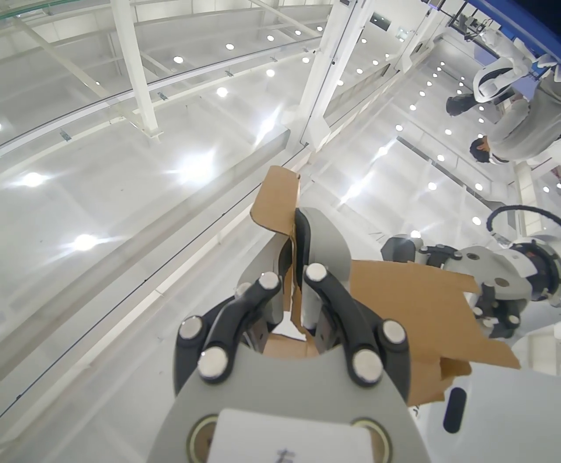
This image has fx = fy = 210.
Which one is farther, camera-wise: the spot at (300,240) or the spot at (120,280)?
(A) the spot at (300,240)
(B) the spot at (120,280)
(B)
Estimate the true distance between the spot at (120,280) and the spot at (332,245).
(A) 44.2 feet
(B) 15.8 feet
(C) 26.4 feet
(B)
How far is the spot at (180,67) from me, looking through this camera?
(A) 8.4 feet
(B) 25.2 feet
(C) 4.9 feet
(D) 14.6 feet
(D)
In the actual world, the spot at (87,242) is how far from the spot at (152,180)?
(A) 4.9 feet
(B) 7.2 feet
(A)
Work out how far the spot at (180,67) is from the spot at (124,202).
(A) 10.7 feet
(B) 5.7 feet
(A)
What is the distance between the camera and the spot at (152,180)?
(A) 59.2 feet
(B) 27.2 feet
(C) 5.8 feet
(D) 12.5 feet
(D)
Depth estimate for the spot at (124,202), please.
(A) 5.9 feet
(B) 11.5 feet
(B)
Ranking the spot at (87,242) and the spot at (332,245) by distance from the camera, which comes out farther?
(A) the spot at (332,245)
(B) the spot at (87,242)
(B)
